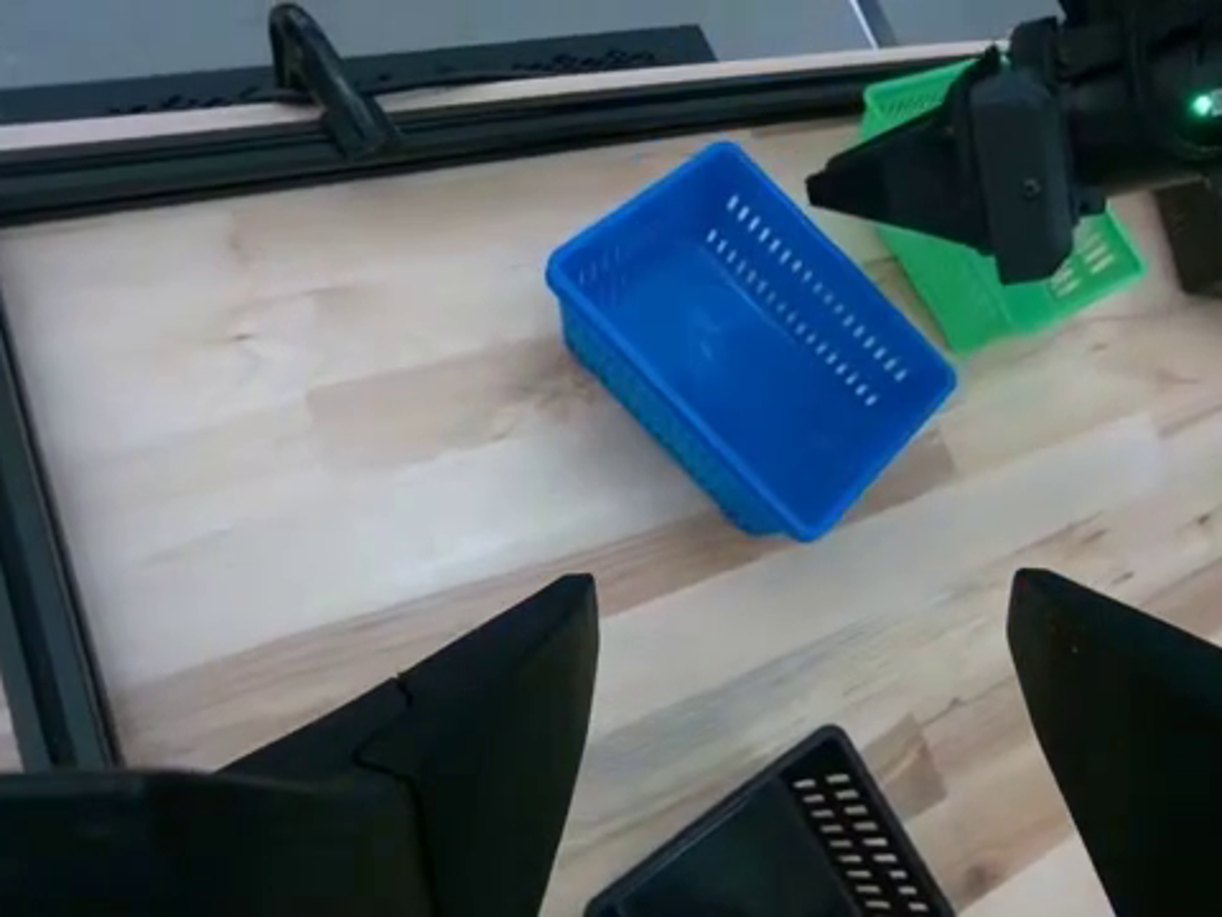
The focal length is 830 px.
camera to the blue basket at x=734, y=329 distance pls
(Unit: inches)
16 in
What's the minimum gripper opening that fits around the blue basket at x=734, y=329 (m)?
0.16 m
